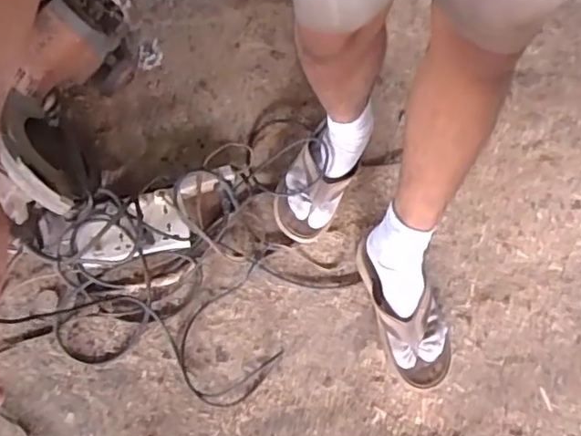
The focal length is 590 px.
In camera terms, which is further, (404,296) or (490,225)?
(490,225)

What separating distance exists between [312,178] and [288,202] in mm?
59

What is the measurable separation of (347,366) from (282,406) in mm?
129

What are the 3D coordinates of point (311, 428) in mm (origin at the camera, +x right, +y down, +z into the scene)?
(34, 350, 955)

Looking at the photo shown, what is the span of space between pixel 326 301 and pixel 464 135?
1.295 feet

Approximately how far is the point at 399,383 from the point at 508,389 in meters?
0.18

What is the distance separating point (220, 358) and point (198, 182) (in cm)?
30.9

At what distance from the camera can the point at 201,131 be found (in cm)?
110.9

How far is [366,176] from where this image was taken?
3.558ft

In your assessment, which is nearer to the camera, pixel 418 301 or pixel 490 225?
pixel 418 301

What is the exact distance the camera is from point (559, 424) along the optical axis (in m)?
0.97

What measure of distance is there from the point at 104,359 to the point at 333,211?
1.557 feet

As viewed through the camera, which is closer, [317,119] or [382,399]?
[382,399]

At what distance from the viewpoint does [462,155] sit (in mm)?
782

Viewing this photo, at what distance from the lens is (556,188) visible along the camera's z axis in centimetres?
110.5

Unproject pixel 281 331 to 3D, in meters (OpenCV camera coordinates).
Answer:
(-0.017, 0.197, 1.002)

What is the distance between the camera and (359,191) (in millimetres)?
1075

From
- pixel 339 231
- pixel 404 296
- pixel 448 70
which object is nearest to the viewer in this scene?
pixel 448 70

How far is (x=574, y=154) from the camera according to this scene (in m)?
1.12

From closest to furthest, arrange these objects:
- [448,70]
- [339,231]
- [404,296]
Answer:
[448,70] < [404,296] < [339,231]

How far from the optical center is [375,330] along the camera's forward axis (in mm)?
1010

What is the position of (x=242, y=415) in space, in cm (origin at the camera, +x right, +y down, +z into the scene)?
(-8.2, 33.2, 96.0)

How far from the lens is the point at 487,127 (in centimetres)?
75.6
